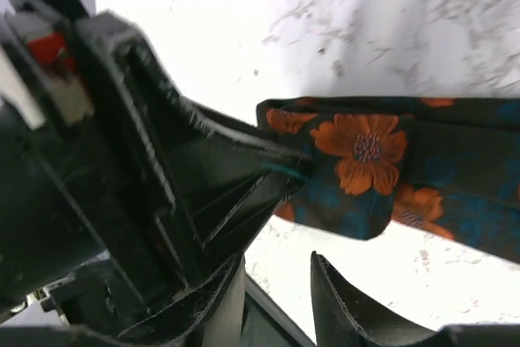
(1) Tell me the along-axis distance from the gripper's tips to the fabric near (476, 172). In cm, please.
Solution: 4.2
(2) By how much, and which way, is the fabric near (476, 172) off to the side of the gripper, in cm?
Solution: right 9.5
